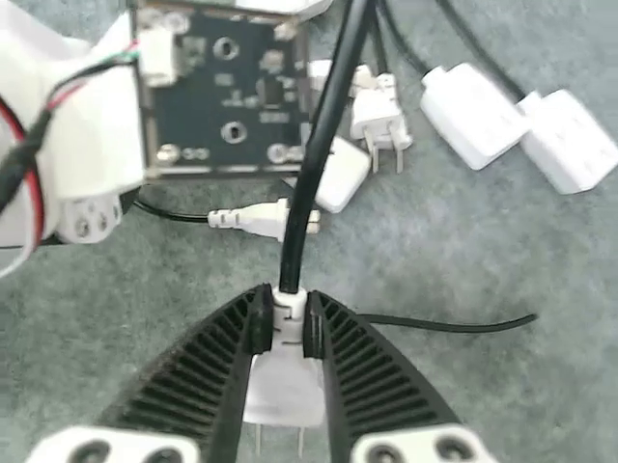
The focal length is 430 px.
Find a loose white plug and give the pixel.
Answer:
(381,117)

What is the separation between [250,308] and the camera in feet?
0.384

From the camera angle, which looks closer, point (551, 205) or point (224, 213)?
point (224, 213)

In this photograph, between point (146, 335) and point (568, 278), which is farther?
point (568, 278)

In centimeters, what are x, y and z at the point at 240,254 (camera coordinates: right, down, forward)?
(-4.0, 1.1, 22.1)

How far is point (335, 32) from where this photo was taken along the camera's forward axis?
0.237 meters

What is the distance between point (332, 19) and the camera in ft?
0.781

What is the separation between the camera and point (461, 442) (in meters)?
0.075

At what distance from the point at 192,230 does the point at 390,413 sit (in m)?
0.160

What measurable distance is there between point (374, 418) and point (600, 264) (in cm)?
21.2

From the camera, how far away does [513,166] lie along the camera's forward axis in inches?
9.43

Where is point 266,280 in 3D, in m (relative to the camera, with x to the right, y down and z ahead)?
(-0.027, 0.025, 0.221)

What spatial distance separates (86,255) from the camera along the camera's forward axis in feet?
0.701

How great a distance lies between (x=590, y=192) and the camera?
0.796 feet

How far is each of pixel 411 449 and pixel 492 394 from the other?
0.177 metres

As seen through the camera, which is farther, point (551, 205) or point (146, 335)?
point (551, 205)

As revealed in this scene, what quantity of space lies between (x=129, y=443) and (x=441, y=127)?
0.675ft

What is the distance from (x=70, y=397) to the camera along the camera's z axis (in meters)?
0.207
